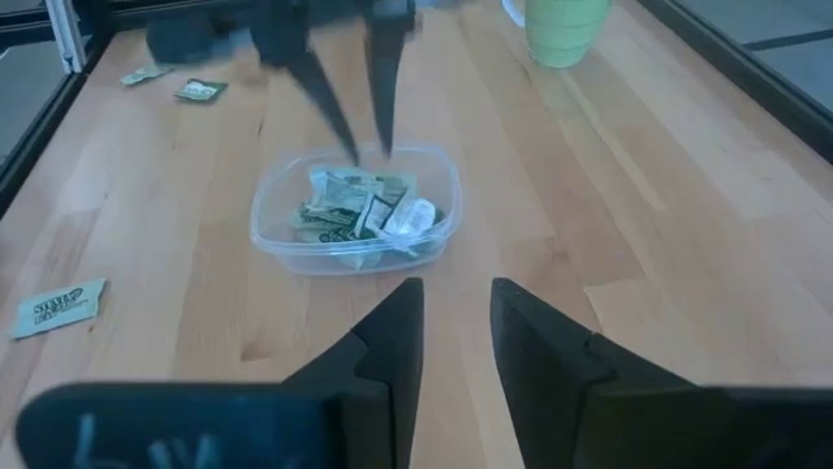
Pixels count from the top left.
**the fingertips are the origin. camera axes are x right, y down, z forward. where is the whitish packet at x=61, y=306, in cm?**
(-27.1, 3.5, 19.8)

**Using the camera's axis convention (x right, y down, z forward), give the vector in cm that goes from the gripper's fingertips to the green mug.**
(13.4, -22.7, 30.3)

